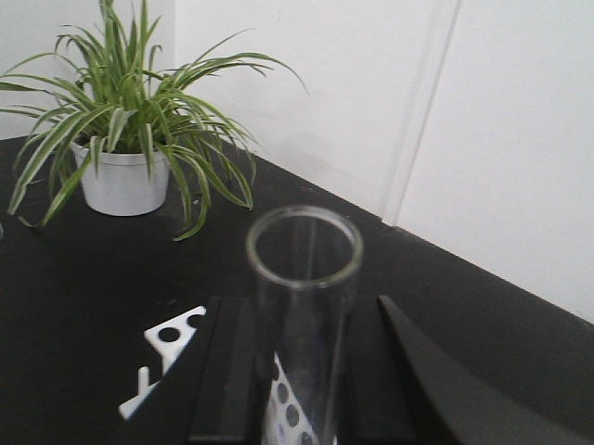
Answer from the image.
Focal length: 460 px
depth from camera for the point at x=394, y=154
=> 0.908 m
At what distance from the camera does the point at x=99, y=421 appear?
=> 0.481 m
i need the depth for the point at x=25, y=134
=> 1.035 m
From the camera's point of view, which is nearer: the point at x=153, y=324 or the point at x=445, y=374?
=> The point at x=445, y=374
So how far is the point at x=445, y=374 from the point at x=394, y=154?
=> 0.854 m
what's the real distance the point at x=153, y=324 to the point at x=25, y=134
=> 0.678 m
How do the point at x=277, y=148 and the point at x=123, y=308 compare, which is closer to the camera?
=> The point at x=123, y=308
